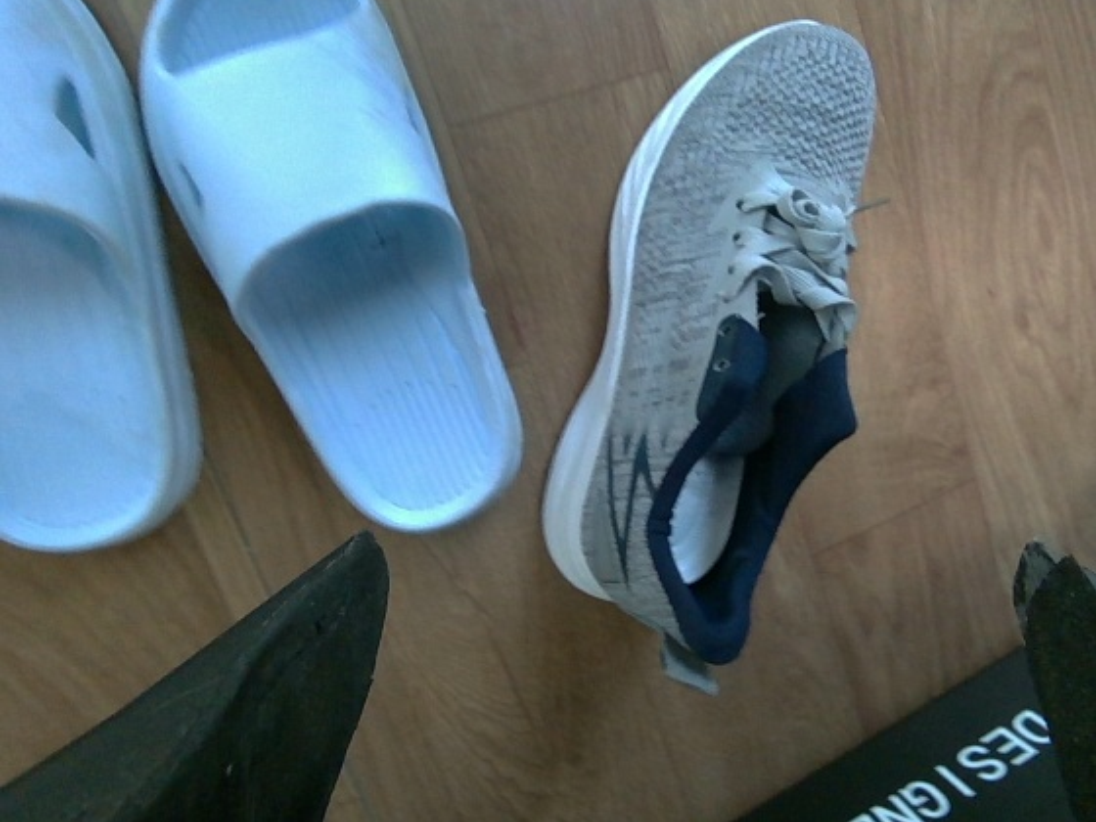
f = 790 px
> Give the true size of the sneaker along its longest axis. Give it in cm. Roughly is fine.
25 cm
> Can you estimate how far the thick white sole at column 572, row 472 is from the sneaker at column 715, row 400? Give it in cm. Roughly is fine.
9 cm
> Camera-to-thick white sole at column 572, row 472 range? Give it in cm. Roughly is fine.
33 cm
